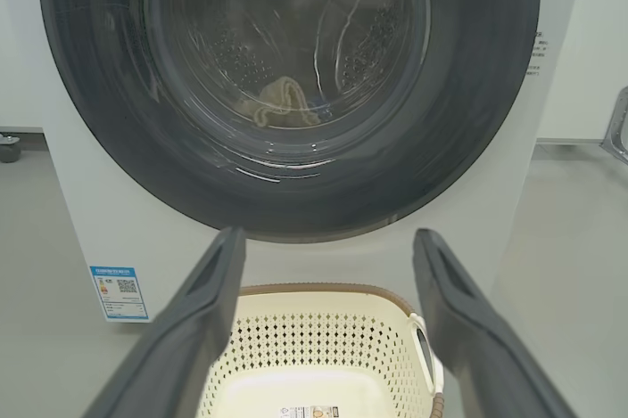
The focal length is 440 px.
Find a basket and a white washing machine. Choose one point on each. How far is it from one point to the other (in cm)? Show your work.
Basket: at (321, 398), depth ≈ 59.9 cm
White washing machine: at (281, 30), depth ≈ 53.3 cm
Difference in the image plane ≈ 49.0 cm
Depth difference = 59.9 - 53.3 = 6.6 cm
Total distance = √(difference in the image plane² + depth difference²) = √(49.0² + 6.6²) = 49.4 cm
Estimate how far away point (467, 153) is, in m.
0.473
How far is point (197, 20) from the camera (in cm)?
49.5
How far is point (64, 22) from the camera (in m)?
0.398
